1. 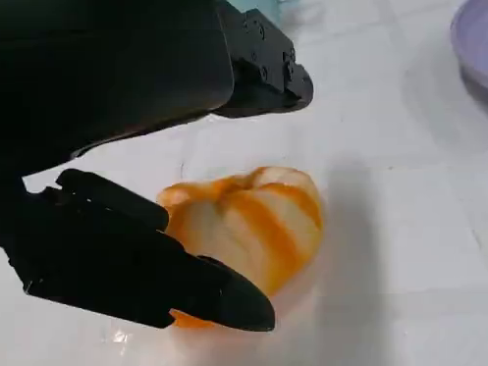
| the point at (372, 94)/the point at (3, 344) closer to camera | the point at (3, 344) |
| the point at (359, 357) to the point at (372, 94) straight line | 0.190 m |
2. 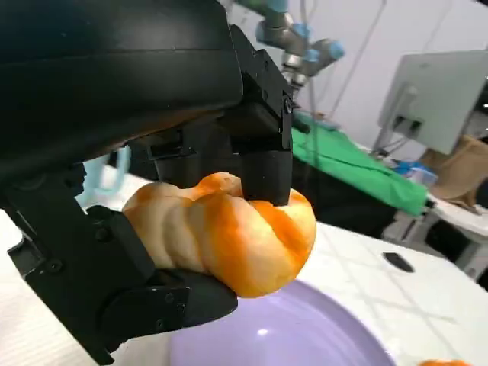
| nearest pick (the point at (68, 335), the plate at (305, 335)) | the point at (68, 335) |
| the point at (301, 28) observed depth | 1.067 m |
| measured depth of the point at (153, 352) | 0.221 m |
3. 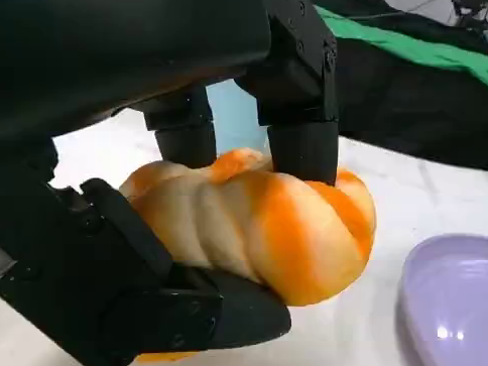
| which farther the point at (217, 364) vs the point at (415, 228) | the point at (415, 228) |
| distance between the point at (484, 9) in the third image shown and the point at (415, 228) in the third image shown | 1.014 m |
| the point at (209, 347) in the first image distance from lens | 0.185 m |
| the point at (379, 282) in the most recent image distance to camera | 0.268 m |
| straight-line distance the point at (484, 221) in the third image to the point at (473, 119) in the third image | 0.346 m |
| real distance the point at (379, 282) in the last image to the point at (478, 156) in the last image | 0.533 m |
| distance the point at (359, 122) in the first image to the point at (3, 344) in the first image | 0.274 m |
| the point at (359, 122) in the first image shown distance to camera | 0.265 m |
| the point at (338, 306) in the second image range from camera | 0.307 m |
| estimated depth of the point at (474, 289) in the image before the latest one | 0.576 m |
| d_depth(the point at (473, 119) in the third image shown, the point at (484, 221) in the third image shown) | 0.271 m |
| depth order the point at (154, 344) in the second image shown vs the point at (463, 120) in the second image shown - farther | the point at (463, 120) in the second image shown |
